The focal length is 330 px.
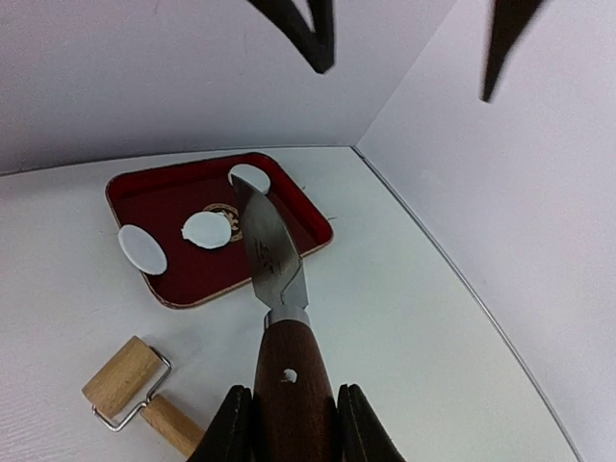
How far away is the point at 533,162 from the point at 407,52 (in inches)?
11.49

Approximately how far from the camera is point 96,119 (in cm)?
31.8

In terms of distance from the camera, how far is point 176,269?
298 millimetres

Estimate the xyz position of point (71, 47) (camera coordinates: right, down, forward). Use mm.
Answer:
(-222, -179, 234)

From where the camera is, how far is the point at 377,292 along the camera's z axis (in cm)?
41.4

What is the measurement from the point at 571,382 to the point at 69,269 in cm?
76.7

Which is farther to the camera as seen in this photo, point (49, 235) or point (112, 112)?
point (112, 112)

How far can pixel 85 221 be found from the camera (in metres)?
0.283

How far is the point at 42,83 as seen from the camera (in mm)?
240

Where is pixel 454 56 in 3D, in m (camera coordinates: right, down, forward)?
(0.273, -0.312, 0.490)

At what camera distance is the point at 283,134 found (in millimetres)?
541

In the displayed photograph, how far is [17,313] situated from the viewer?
0.647 ft

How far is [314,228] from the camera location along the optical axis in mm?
426

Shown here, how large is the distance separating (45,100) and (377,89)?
534 millimetres

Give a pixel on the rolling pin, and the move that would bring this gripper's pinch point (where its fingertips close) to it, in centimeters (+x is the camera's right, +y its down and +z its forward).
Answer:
(123, 377), offset (-12.4, 4.9, 9.7)

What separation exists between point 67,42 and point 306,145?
44.4 cm

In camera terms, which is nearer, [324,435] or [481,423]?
[324,435]

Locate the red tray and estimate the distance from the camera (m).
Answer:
[159, 204], 0.337 m

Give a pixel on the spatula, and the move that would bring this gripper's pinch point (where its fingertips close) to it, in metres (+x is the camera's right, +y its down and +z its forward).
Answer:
[272,258], offset (-0.017, -0.037, 0.082)

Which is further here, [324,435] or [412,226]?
[412,226]
